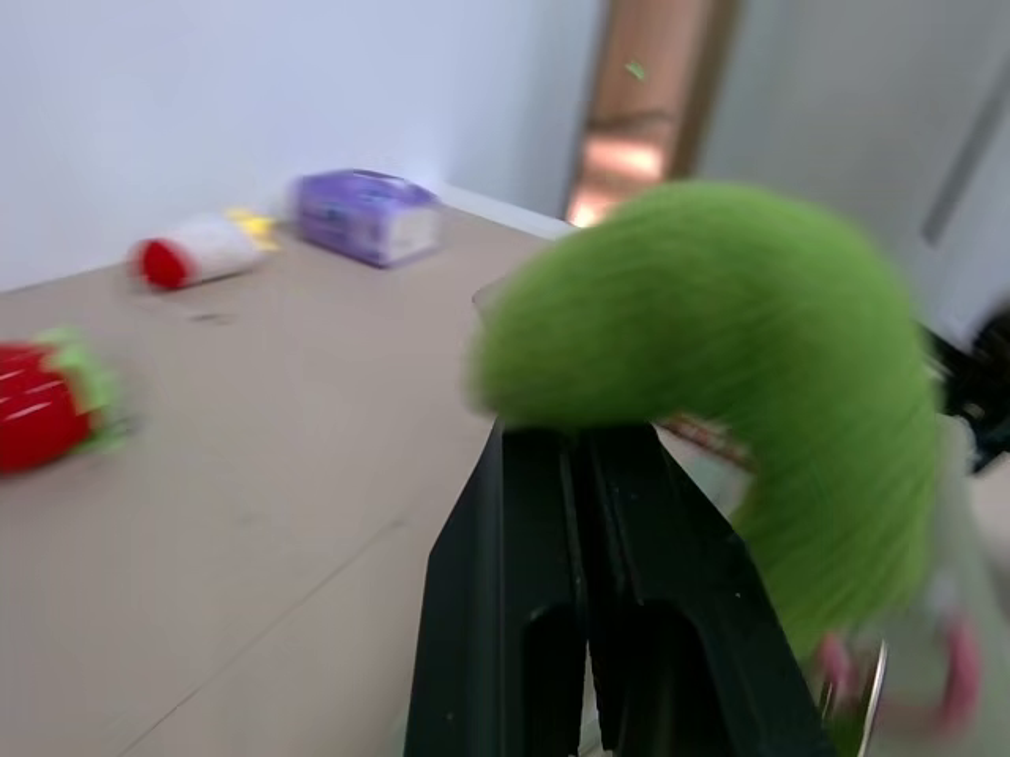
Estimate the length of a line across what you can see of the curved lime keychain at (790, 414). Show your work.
Physical span ≈ 5.4 cm
Endpoints: (565, 238), (928, 522)
Apparent span = √((928 - 565)² + (522 - 238)²) = 461 px
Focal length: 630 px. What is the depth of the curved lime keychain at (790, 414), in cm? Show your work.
Distance = focal length · physical span / apparent span = 630 · 5.4 / 461 = 7.4 cm
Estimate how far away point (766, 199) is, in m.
0.069
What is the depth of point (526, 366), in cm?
7.3
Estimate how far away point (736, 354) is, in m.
0.068
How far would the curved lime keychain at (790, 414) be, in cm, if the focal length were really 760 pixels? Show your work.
Distance = focal length · physical span / apparent span = 760 · 5.4 / 461 = 8.9 cm
